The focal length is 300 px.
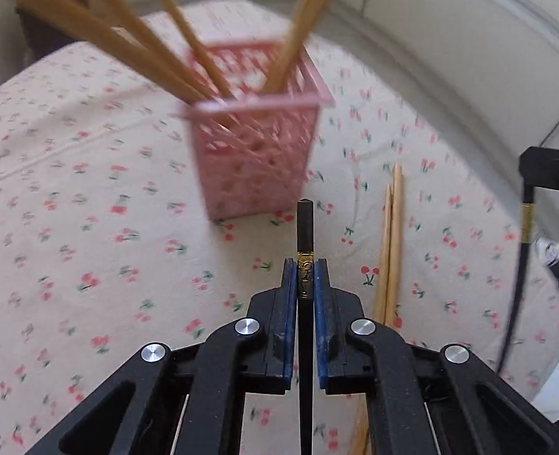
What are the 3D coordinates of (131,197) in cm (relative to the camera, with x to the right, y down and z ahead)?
(-11.6, -2.1, 21.5)

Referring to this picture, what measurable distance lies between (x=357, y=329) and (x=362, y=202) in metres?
0.17

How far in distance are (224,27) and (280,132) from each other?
30.8cm

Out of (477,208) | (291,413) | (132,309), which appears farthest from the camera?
(477,208)

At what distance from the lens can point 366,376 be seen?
6.8 cm

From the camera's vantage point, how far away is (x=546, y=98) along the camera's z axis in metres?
0.41

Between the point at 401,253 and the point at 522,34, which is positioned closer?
the point at 401,253

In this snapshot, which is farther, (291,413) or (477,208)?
(477,208)

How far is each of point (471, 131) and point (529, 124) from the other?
0.20 metres

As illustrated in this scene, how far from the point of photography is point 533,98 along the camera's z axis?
0.44 metres

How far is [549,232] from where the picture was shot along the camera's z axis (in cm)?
52.0

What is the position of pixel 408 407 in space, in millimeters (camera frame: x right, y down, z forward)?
(26, 39, 52)

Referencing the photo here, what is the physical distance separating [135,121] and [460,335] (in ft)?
1.09

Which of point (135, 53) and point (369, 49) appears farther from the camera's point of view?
point (369, 49)

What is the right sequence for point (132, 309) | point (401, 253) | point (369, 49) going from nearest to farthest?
1. point (132, 309)
2. point (401, 253)
3. point (369, 49)

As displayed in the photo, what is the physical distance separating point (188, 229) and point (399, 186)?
0.560 ft

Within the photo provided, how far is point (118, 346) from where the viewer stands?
16.2 cm

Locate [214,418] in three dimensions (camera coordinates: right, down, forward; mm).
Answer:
(-14, 39, 52)

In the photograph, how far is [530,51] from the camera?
387 millimetres

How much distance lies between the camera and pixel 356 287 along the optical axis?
196 millimetres

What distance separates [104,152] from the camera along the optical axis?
0.769 ft

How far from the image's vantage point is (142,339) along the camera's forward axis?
0.548 feet

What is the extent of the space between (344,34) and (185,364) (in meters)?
1.14
